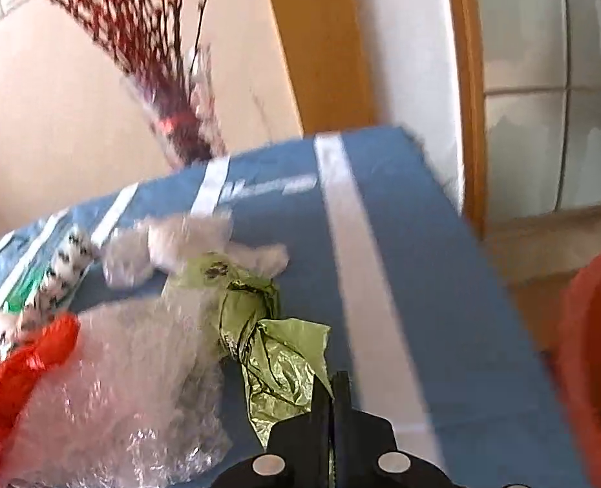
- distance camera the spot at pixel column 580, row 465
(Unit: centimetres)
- About 11.8 centimetres from the camera.
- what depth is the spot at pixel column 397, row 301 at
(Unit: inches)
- Close to 8.8 inches.
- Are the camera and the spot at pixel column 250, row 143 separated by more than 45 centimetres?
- Yes
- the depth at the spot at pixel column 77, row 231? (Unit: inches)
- It's roughly 11.9 inches from the lens.
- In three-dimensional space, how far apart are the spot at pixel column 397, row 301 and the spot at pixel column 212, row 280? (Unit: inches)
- About 4.2 inches apart.
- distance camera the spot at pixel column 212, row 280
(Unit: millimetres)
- Around 216 millimetres.
